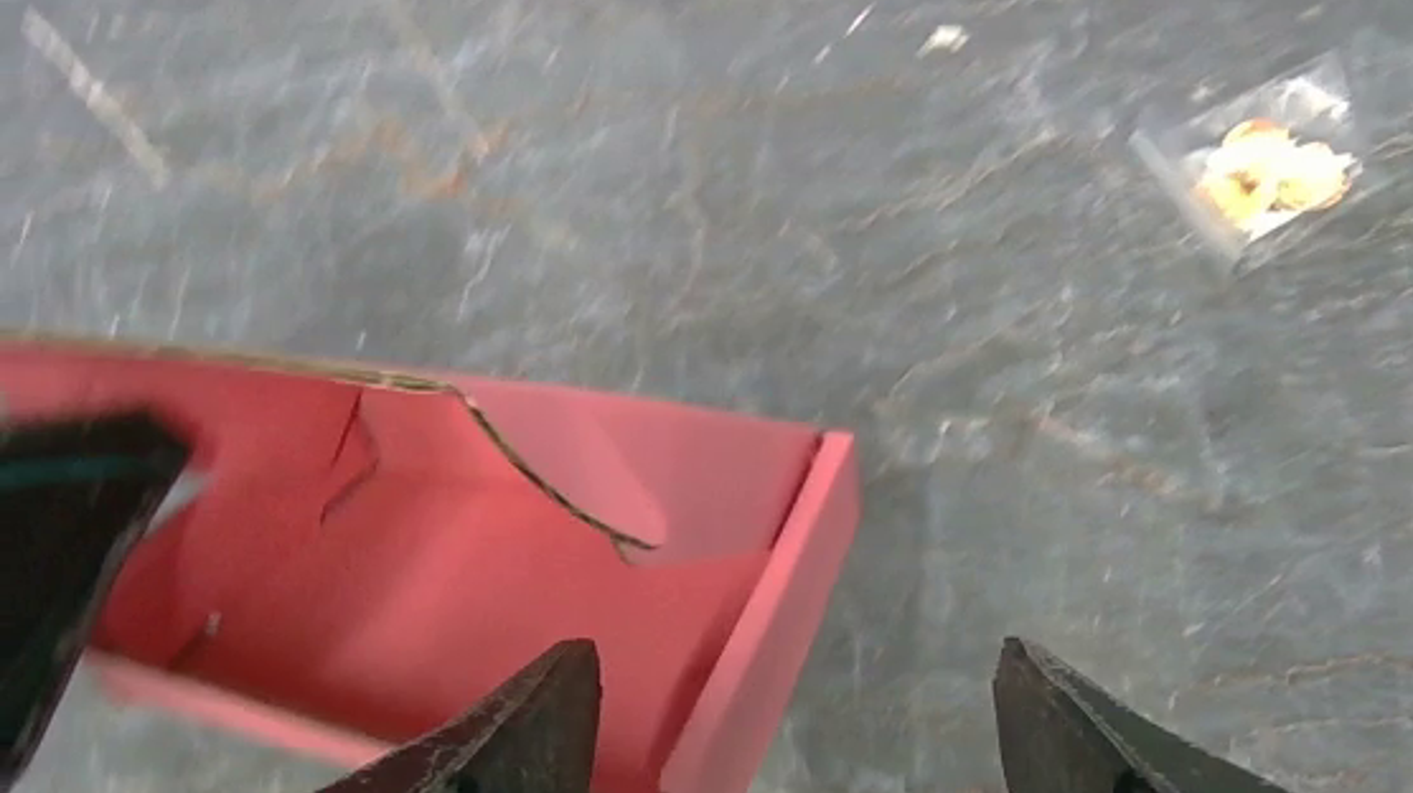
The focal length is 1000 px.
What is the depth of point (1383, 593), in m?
0.220
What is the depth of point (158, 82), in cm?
26.8
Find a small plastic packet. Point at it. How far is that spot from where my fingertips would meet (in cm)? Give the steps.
Where the fingertips would meet: at (793, 667), depth ≈ 14.9 cm
Small plastic packet: at (1256, 169), depth ≈ 23.4 cm
Forward = object depth - fingertip depth = 23.4 - 14.9 = 8.5 cm
Right of the fingertips ≈ 10.8 cm
Down from the fingertips ≈ -10.7 cm
Distance = √(forward² + right² + down²) = √(8.5² + 10.8² + (-10.7)²) = 17.4 cm
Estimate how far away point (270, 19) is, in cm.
26.8
